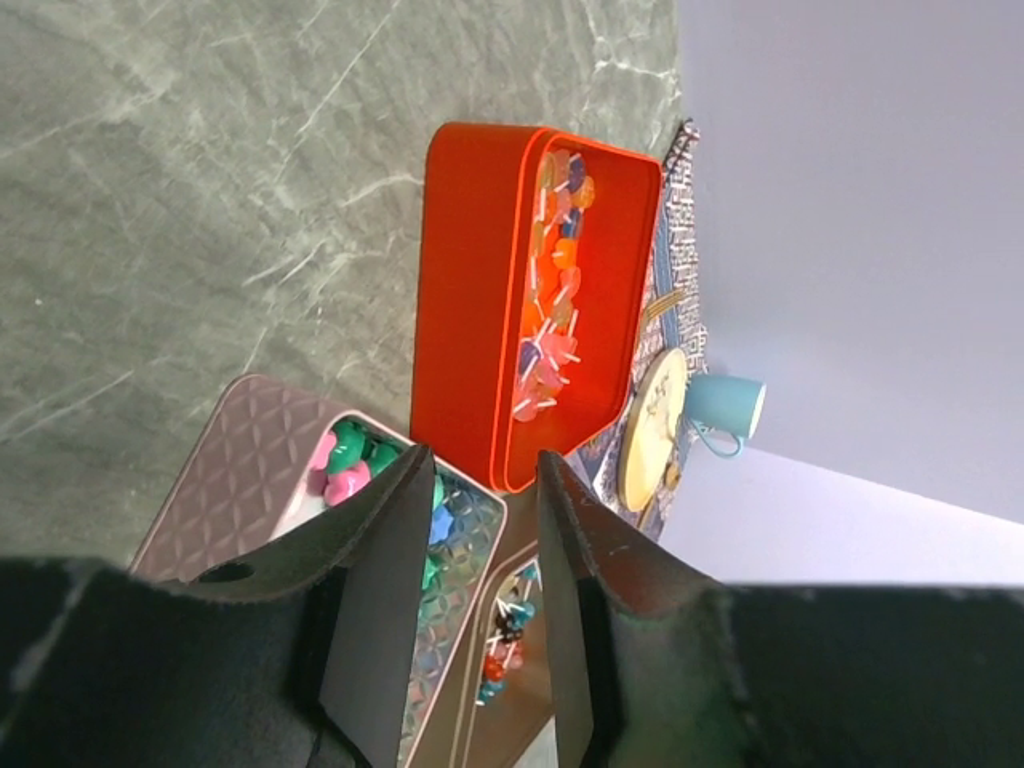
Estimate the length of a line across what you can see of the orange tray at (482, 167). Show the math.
Actual size: about 18.8 cm
Edge pixels: (521, 488), (547, 128)
Apparent size = sqrt((547 - 521)^2 + (488 - 128)^2) = 361 px
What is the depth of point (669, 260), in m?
0.68
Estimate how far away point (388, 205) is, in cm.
28.1
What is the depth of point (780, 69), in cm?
54.7
